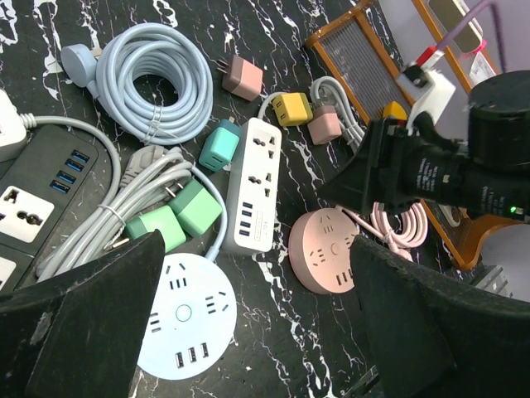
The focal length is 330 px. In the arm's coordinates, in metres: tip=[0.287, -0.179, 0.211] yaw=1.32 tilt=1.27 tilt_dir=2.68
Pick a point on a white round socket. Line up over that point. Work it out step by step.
White round socket: at (194, 313)
Going straight down, the gripper lands at: (140, 277)
Offset right in the picture ~ 0.044 m
Offset up in the picture ~ -0.031 m
Picture right, in the arm's axes = (cos(yaw), sin(yaw)) = (cos(1.32), sin(1.32)) = (0.248, 0.969)
Picture up, in the arm's axes = (-sin(yaw), cos(yaw)) = (-0.969, 0.248)
Move = offset right * picture right + offset up * picture up = 0.044 * (0.248, 0.969) + (-0.031) * (-0.969, 0.248) = (0.041, 0.035) m
New position = tip + move = (0.287, -0.179) + (0.041, 0.035) = (0.328, -0.144) m
Length of the move = sqrt(0.041**2 + 0.035**2) = 0.054 m
Lined up to begin with (within 0.02 m)? 0.054 >= 0.02, so no
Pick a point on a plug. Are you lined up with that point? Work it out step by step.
Plug: at (219, 147)
Going straight down, the gripper lands at: (140, 277)
Offset right in the picture ~ 0.054 m
Offset up in the picture ~ 0.135 m
Picture right, in the arm's axes = (cos(yaw), sin(yaw)) = (cos(1.32), sin(1.32)) = (0.248, 0.969)
Picture up, in the arm's axes = (-sin(yaw), cos(yaw)) = (-0.969, 0.248)
Move = offset right * picture right + offset up * picture up = 0.054 * (0.248, 0.969) + 0.135 * (-0.969, 0.248) = (-0.117, 0.086) m
New position = tip + move = (0.287, -0.179) + (-0.117, 0.086) = (0.170, -0.093) m
Length of the move = sqrt((-0.117)**2 + 0.086**2) = 0.145 m
Lined up (within 0.02 m)? 0.145 >= 0.02, so no
